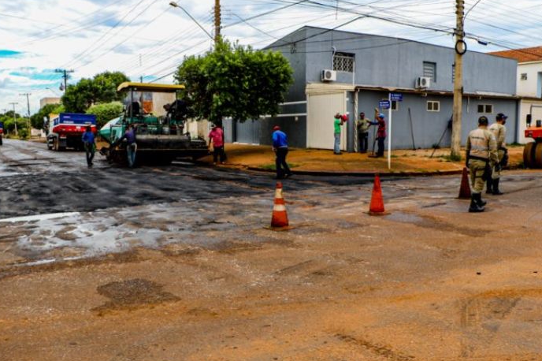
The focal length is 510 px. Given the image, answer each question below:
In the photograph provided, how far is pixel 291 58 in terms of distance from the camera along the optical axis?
91.2 feet

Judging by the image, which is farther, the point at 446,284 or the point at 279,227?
the point at 279,227

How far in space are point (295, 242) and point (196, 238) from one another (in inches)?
57.7

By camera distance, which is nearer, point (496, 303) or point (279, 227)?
point (496, 303)

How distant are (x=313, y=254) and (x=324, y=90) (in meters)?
19.7

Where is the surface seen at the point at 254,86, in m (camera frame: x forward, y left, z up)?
(23.66, 0.75, 4.33)

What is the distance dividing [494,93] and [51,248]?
3630 cm

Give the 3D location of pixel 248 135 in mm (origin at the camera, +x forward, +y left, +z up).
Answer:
(32477, 1423, 2814)

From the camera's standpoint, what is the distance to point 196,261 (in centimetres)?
626

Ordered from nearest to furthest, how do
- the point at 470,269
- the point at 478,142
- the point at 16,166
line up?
1. the point at 470,269
2. the point at 478,142
3. the point at 16,166

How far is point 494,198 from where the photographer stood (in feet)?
37.1

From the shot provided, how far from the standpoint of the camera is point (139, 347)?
12.5 feet

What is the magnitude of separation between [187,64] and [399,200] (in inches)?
613

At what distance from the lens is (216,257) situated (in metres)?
6.45

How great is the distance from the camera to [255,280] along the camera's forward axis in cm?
547

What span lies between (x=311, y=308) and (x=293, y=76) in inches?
938

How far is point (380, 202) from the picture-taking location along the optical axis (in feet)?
31.4

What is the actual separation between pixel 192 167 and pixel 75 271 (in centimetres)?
1500

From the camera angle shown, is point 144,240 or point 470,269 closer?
point 470,269

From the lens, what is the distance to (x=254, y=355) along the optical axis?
3.65 metres

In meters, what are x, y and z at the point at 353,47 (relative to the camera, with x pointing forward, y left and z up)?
(28.89, -4.60, 7.43)

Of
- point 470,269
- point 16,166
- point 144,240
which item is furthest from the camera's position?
point 16,166

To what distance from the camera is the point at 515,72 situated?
38779 millimetres
